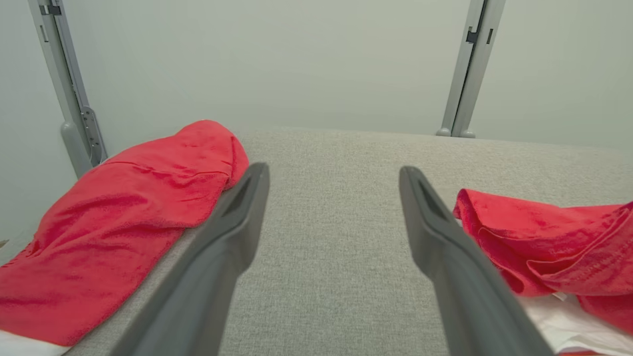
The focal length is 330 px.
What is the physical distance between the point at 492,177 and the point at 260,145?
0.981 ft

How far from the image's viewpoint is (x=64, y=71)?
789 mm

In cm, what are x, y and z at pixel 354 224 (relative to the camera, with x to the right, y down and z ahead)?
(3.7, 4.3, 31.2)

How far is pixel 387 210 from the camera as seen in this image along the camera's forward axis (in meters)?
0.329

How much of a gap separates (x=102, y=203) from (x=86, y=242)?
0.119 ft

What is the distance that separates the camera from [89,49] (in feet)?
2.601

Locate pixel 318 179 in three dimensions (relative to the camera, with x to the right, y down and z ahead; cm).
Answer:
(0.3, 0.1, 37.5)

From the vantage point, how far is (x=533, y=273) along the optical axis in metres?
0.231

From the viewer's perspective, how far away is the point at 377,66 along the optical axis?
795 mm

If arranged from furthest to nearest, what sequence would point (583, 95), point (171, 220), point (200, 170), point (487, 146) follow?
point (583, 95), point (487, 146), point (200, 170), point (171, 220)

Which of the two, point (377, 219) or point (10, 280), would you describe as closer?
point (10, 280)

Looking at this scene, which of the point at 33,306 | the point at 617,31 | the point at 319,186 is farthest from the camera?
the point at 617,31

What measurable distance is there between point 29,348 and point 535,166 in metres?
0.538

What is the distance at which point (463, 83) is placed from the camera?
32.11 inches

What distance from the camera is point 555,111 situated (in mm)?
835

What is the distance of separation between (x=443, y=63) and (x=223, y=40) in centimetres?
54.2

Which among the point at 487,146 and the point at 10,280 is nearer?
the point at 10,280

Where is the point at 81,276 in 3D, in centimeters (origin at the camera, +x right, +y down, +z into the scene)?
(-16.3, 6.8, 23.0)

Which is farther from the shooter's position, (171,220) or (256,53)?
(256,53)

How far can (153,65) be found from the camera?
31.85 inches

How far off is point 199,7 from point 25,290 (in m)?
0.707

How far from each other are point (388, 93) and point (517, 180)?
49.6cm

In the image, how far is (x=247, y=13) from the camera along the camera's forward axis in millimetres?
740
